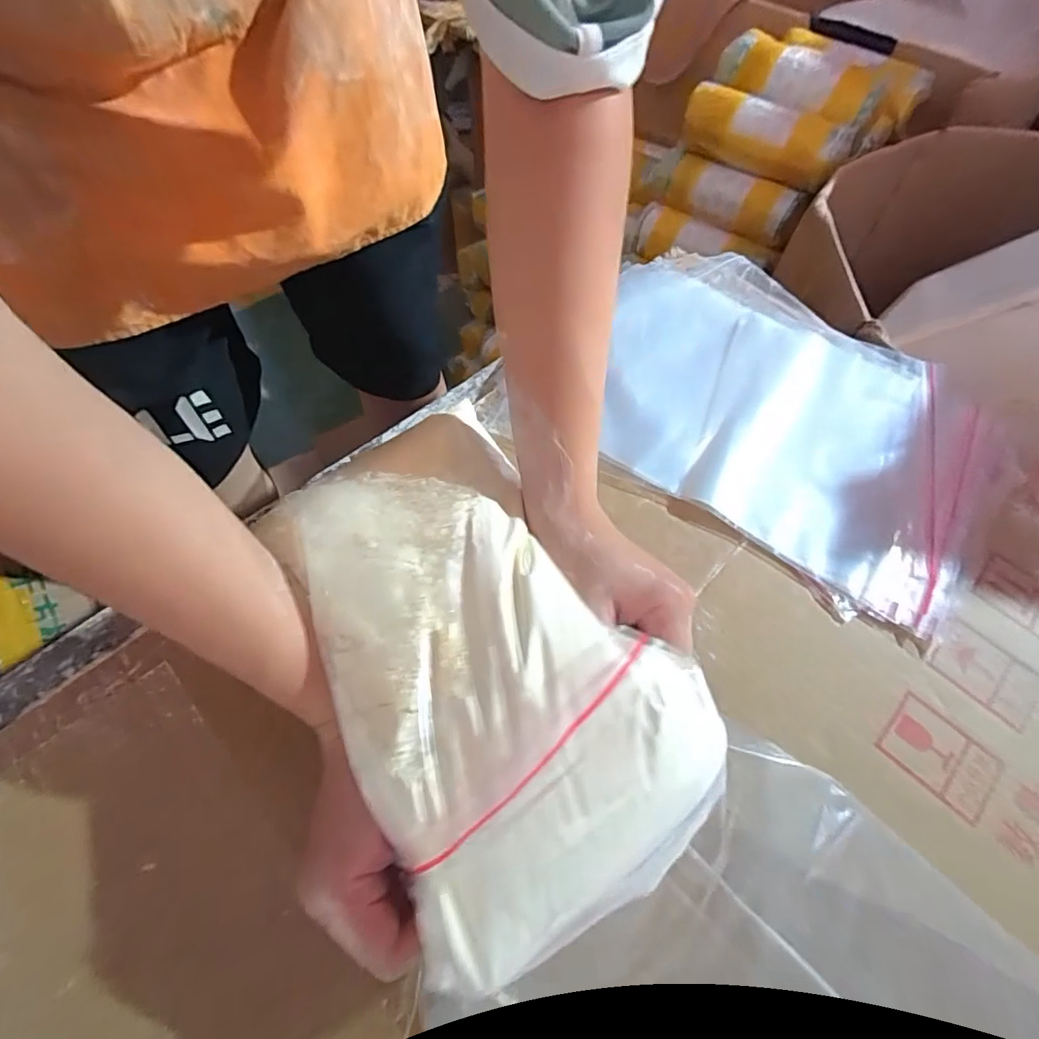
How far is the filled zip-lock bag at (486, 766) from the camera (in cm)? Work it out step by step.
Endpoints: (338, 476), (516, 981)
Physical span ≈ 26.2 cm
Span in pixels = √((516 − 338)² + (981 − 476)²) = 535 px
Focal length ≈ 540 px
Distance = focal length × physical span ÷ span in pixels = 540 × 26.2 ÷ 535 = 26.4 cm
